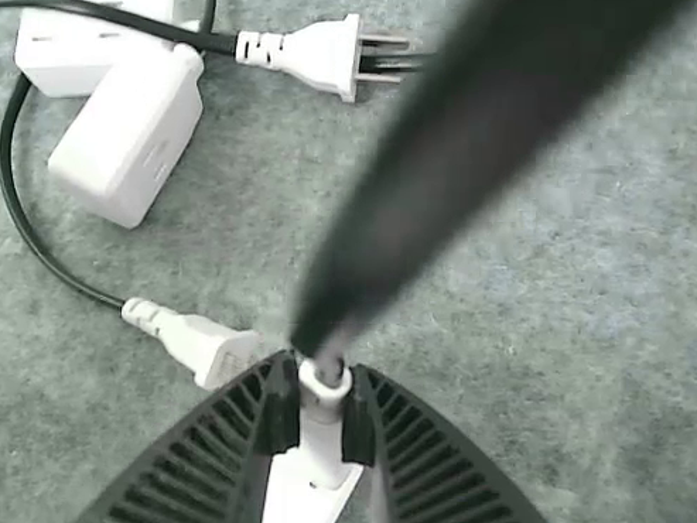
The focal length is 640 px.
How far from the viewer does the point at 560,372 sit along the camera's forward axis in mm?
172

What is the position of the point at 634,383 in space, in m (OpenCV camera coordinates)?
(0.075, 0.032, 0.168)

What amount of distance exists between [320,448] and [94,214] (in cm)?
12.1

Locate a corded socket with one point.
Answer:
(307, 491)

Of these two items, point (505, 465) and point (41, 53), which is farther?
point (41, 53)

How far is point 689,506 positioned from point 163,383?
0.14m

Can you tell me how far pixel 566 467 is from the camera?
16.5 cm

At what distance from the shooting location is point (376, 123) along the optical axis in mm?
203

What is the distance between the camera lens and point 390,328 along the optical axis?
7.21 inches

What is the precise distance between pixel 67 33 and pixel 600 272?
0.18 metres

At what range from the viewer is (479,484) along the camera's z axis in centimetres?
9.6

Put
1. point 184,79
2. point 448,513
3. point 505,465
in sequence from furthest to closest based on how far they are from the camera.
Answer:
point 184,79 > point 505,465 > point 448,513

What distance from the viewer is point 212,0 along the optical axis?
0.721 feet

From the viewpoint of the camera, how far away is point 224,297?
19.5 cm

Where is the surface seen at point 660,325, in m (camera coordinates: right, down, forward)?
(0.083, 0.017, 0.171)

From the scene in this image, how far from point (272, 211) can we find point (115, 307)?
57 millimetres

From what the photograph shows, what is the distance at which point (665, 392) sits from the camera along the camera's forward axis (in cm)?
16.6

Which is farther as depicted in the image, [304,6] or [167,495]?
[304,6]
